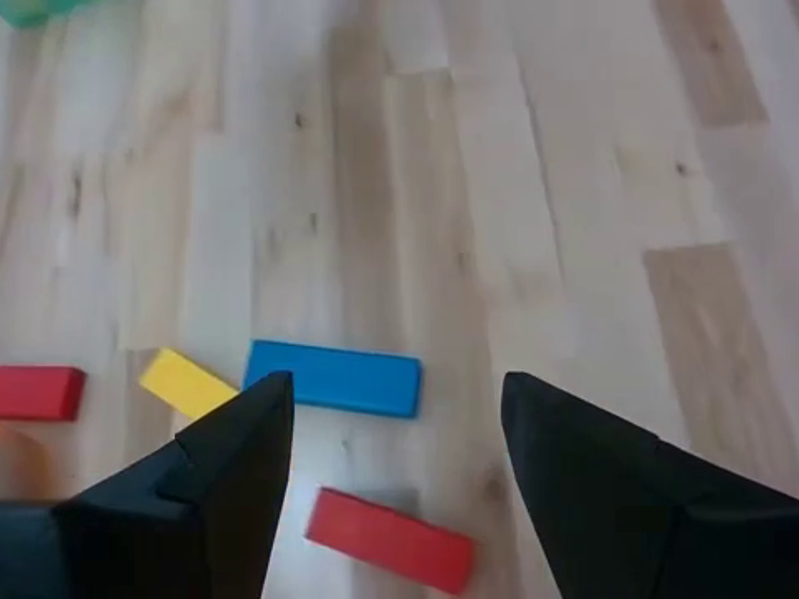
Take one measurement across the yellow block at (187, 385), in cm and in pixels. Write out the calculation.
True size ≈ 2.7 cm
Opposite edges: (171, 408), (201, 366)
Size in the image = √((201 - 171)² + (408 - 366)²) = 52 px
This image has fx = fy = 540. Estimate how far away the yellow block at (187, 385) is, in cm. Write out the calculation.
Distance from the camera = focal length × true size / size in the image = 540 × 2.7 / 52 = 28.0 cm
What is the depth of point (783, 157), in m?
0.30
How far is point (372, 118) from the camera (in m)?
0.35
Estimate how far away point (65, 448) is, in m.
0.30
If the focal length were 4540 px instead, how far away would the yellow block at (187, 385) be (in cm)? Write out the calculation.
Distance from the camera = focal length × true size / size in the image = 4540 × 2.7 / 52 = 235.7 cm
